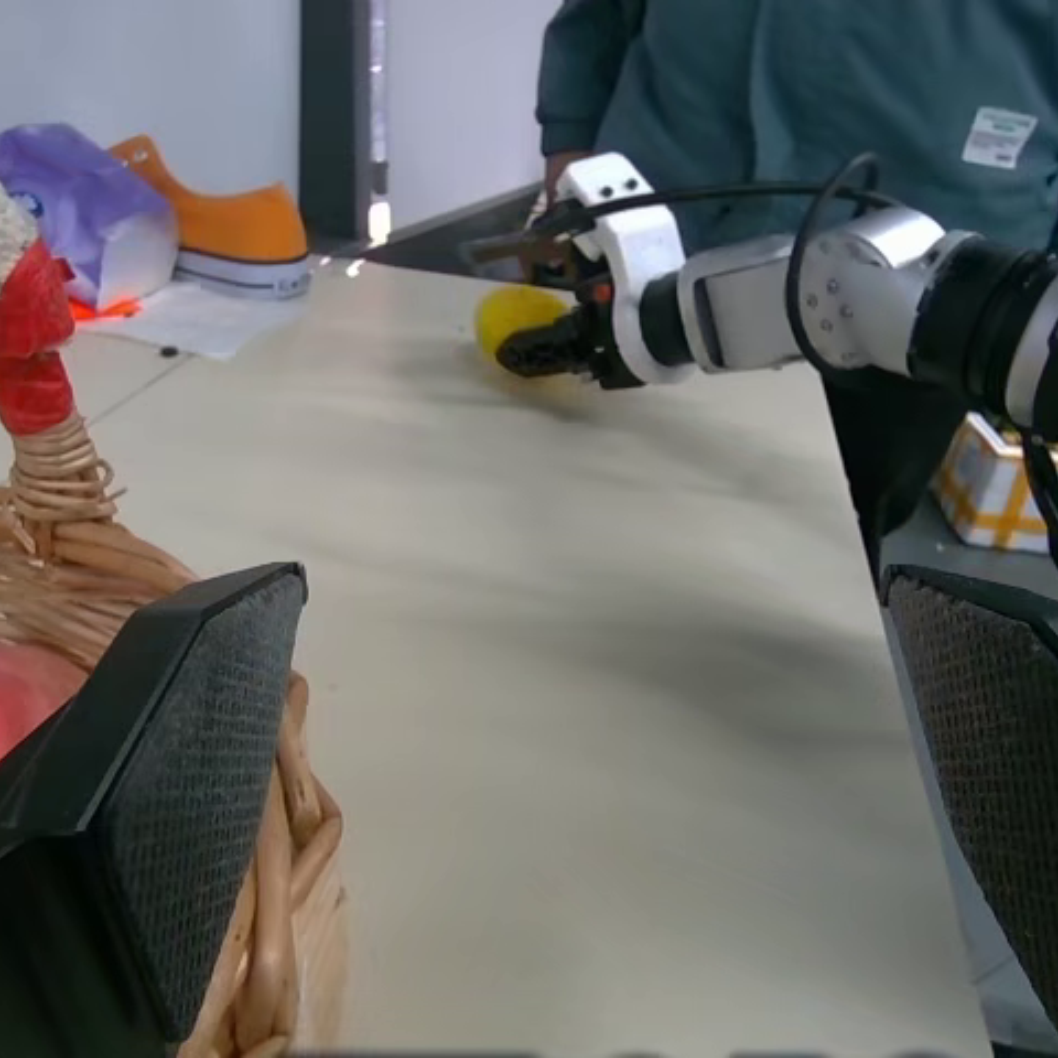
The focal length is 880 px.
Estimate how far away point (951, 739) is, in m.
0.085
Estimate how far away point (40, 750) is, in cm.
6.3
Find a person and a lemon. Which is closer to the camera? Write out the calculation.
Person: at (849, 91), depth ≈ 76.5 cm
Lemon: at (519, 325), depth ≈ 51.8 cm
Depths: 51.8 < 76.5
Answer: lemon
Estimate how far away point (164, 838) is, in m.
0.066
